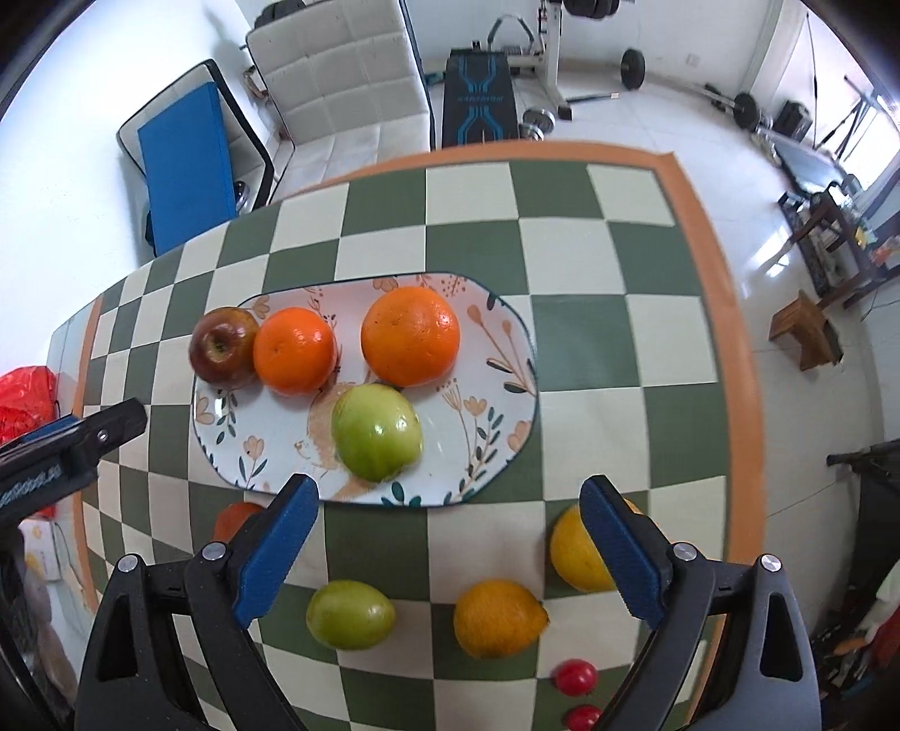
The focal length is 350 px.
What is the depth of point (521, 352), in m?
0.22
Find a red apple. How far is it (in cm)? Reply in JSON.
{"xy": [224, 347], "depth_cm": 21.3}
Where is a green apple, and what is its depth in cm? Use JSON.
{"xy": [376, 432], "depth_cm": 19.1}
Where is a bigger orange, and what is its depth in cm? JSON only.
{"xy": [409, 336], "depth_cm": 20.1}
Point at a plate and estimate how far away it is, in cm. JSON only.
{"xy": [507, 416], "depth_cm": 22.3}
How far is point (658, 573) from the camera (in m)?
0.06
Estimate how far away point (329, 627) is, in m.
0.18
